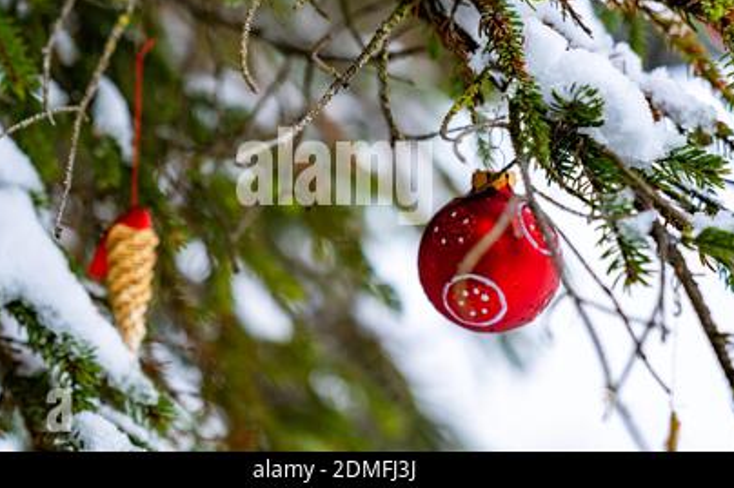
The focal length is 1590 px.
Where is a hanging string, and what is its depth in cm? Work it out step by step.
Location: (138, 118)
Endpoints: (133, 205), (148, 39)
Size in the image = sqrt((148 - 133)^2 + (205 - 39)^2) = 167 px
Physical size: about 8.3 cm
Distance = focal length * physical size / size in the image = 1590 * 8.3 / 167 = 79.0 cm
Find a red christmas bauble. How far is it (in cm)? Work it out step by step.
Location: (498, 265)
Endpoints: (475, 176), (500, 331)
Size in the image = sqrt((500 - 475)^2 + (331 - 176)^2) = 157 px
Physical size: about 6.2 cm
Distance = focal length * physical size / size in the image = 1590 * 6.2 / 157 = 62.8 cm
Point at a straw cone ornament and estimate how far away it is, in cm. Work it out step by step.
Location: (129, 245)
Endpoints: (126, 343), (151, 39)
Size in the image = sqrt((151 - 126)^2 + (343 - 39)^2) = 305 px
Physical size: about 14.7 cm
Distance = focal length * physical size / size in the image = 1590 * 14.7 / 305 = 76.6 cm
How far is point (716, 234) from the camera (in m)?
0.551
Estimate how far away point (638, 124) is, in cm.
58.0
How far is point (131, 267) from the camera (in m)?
0.759
